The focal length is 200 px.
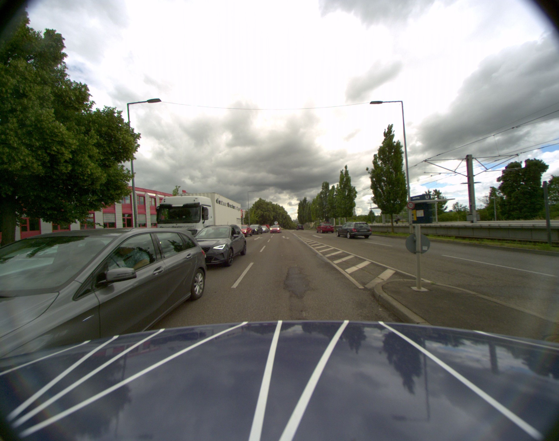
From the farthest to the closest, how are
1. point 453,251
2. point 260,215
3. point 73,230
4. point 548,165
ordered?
point 260,215, point 548,165, point 73,230, point 453,251

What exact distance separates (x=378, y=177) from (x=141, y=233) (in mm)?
33002

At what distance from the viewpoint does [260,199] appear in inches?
2744

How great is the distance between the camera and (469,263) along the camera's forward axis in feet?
22.7

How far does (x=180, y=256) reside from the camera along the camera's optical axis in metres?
3.67

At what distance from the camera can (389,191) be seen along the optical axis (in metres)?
17.7

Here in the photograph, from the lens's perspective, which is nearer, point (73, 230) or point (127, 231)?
point (73, 230)

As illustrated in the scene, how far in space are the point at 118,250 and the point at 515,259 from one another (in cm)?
1180

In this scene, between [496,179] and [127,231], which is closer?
[127,231]

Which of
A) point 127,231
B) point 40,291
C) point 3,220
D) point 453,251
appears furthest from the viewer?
point 127,231

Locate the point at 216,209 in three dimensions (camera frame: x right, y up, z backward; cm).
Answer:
(-423, 86, -1302)

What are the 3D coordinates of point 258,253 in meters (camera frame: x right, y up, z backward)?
(-1.21, -1.72, -10.88)

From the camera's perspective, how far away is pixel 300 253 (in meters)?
10.2

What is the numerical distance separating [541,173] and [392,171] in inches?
1371

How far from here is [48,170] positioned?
313 inches

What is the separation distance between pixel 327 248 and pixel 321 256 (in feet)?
8.74

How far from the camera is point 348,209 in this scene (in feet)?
94.3

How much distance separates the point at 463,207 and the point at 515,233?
81.1 ft

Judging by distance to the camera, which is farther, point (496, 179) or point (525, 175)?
point (496, 179)

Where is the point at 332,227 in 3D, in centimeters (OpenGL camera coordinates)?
(692, -70, -2647)

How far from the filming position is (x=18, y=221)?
9898mm

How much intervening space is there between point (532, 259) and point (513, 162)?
42.7 m

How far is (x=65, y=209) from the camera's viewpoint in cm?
994
